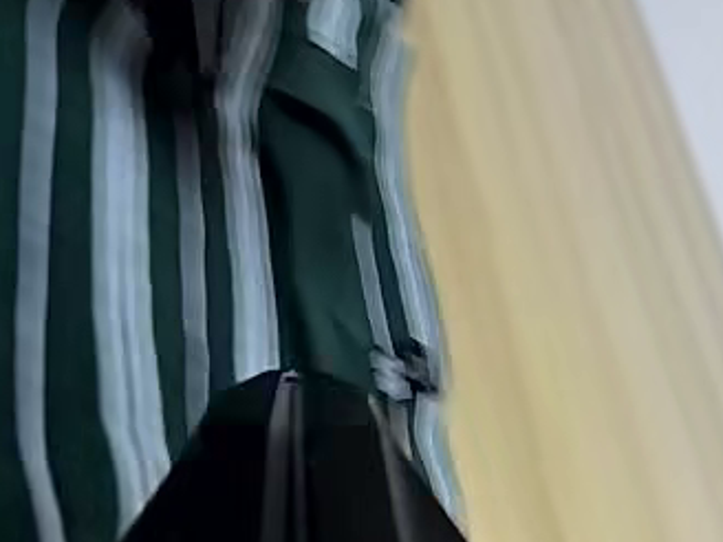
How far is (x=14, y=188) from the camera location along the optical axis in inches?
5.24

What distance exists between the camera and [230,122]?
0.188 meters

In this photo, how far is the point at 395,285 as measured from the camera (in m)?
0.221

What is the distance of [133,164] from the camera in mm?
158

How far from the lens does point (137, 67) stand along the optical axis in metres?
0.168

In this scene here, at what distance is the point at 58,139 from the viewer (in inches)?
5.68

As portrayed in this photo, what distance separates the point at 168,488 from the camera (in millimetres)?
67
